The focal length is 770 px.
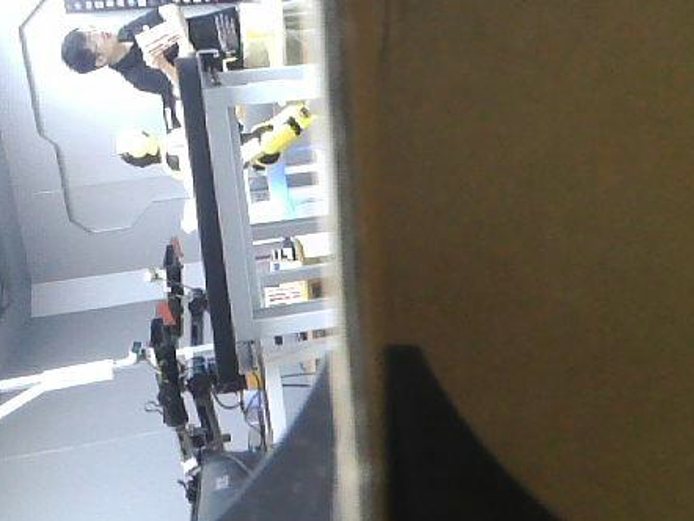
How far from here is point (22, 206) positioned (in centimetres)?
463.1

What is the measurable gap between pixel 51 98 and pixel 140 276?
1.188m

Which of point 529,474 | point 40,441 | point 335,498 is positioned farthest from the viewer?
point 40,441

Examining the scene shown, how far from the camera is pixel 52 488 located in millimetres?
3459

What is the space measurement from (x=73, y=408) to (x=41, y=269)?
124.3 cm

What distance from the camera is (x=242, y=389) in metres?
2.025

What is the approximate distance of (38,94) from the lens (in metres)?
4.414

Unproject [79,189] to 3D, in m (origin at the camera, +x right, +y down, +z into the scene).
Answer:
(-1.585, -0.428, 4.642)

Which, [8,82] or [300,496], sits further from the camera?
[8,82]

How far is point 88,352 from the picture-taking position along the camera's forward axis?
4437mm

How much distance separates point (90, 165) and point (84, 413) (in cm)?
152.2

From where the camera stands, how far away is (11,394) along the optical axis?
83.35 inches

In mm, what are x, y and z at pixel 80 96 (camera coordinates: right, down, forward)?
(-1525, -945, 4452)

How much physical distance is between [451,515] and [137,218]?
4.861 m

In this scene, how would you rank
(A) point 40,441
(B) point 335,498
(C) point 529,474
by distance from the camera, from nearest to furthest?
(B) point 335,498
(C) point 529,474
(A) point 40,441

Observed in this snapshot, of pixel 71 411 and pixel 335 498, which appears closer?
pixel 335 498

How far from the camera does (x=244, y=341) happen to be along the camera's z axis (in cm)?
185.9

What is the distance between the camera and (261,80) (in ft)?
6.150

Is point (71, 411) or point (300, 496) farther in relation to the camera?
point (71, 411)

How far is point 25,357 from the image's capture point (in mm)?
4431

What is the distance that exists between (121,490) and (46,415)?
68.1 cm

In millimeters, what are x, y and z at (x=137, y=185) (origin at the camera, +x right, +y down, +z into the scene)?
(-1259, -452, 4688)

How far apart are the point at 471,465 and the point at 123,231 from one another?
16.044 feet
